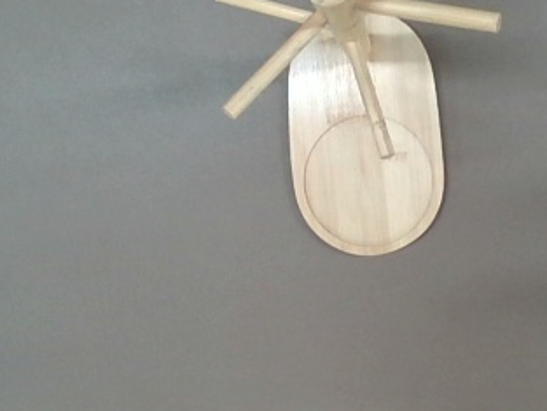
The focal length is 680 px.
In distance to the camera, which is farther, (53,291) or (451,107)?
(53,291)

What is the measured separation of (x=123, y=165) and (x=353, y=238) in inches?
8.91

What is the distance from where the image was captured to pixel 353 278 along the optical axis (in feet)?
2.091

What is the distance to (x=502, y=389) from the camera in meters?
0.624

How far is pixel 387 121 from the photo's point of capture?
608mm

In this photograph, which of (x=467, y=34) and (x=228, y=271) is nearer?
(x=467, y=34)

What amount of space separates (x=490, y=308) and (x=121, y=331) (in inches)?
14.11

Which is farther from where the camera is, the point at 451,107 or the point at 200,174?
the point at 200,174

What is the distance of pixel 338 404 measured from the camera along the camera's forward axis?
2.146 ft

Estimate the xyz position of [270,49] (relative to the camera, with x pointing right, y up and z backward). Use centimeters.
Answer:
(-0.1, 14.0, -62.7)

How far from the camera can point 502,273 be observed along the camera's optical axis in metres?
0.613

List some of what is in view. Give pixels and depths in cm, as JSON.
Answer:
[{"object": "rack", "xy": [366, 135], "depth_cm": 61.3}]

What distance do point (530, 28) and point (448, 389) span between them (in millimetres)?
344

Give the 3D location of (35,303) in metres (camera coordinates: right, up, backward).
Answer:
(-0.228, -0.097, -0.693)

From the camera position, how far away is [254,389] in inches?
26.24

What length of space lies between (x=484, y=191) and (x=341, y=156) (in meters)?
0.136

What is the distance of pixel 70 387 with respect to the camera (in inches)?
27.48

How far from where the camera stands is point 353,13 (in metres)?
0.385
